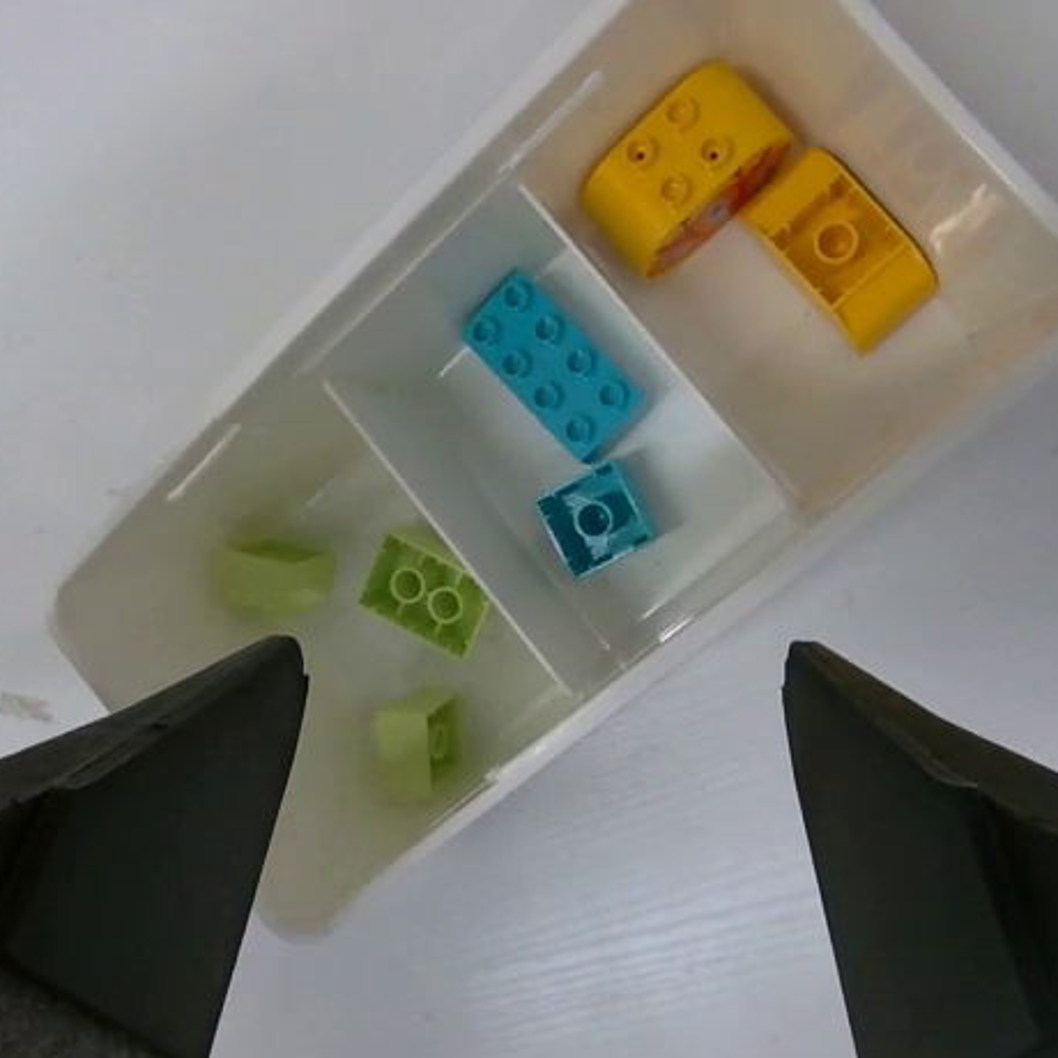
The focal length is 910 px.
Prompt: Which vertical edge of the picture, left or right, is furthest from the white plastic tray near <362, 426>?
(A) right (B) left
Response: (A) right

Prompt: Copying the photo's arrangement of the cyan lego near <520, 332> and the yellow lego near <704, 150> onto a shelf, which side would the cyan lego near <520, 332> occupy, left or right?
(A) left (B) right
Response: (A) left

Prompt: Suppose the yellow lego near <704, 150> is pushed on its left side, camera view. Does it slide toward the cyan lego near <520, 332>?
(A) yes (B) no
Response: (B) no

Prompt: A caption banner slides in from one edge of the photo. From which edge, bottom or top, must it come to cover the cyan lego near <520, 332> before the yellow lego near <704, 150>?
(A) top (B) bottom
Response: (B) bottom

